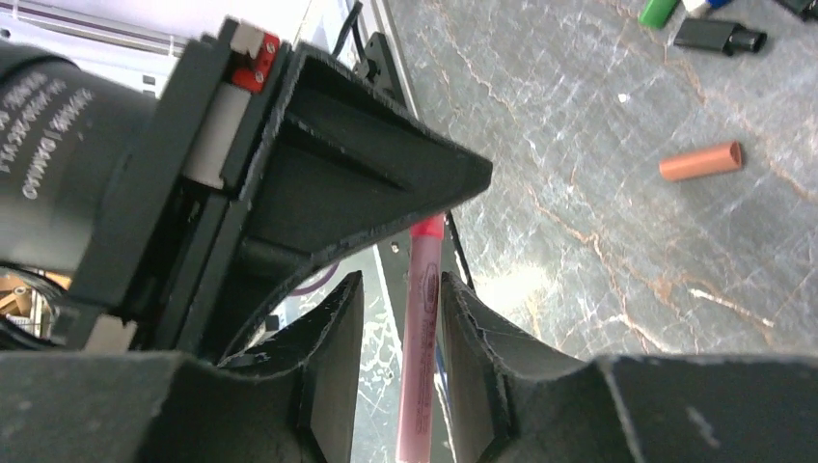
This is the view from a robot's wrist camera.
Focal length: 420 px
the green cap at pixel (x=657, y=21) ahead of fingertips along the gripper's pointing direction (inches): 5.3
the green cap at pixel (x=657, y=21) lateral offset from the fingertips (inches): right by 5.1
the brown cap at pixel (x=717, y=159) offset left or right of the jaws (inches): right by 5.5
